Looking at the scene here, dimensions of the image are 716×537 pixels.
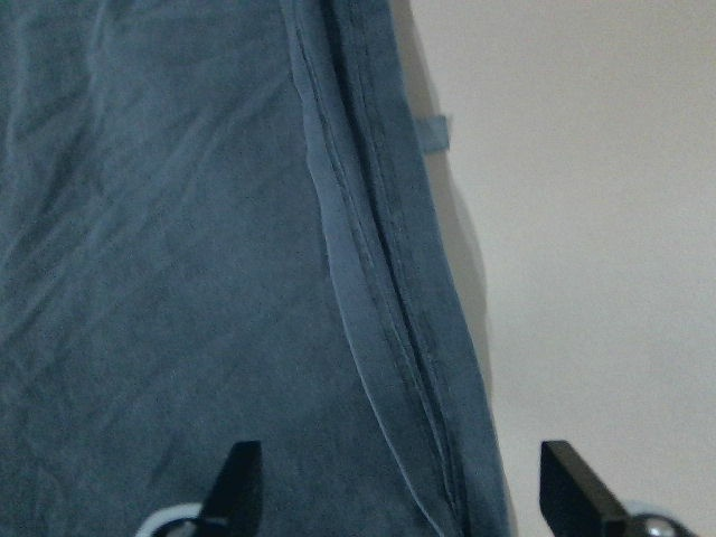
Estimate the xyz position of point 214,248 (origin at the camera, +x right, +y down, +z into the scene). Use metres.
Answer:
(-0.078, -0.010, 0.277)

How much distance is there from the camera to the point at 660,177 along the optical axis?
0.231m

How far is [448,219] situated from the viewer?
0.814ft

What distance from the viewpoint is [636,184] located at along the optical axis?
0.232m

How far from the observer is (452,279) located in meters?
0.238

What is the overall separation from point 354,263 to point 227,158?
0.087 meters

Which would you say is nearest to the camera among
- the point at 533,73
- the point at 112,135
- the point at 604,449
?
the point at 604,449

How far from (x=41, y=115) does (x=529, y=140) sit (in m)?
0.258

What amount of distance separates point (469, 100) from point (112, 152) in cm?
19.1

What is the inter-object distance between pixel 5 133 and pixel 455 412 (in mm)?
277

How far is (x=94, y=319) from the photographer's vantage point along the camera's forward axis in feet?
0.898

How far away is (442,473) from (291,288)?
11.5 centimetres

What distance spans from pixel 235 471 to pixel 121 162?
8.40 inches

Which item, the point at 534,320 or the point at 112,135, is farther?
the point at 112,135

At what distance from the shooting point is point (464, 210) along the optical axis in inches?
9.73

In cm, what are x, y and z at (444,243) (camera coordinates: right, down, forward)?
(4.1, -1.1, 24.6)

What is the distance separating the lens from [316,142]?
25.6 centimetres

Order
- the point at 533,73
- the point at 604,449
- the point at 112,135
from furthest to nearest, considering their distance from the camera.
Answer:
the point at 112,135 → the point at 533,73 → the point at 604,449

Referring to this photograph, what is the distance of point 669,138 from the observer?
23.3cm

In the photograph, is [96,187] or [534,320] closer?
[534,320]

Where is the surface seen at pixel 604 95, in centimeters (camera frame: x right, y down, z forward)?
(11.6, -8.1, 24.4)

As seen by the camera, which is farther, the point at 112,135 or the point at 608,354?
the point at 112,135

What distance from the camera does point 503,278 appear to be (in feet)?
0.784
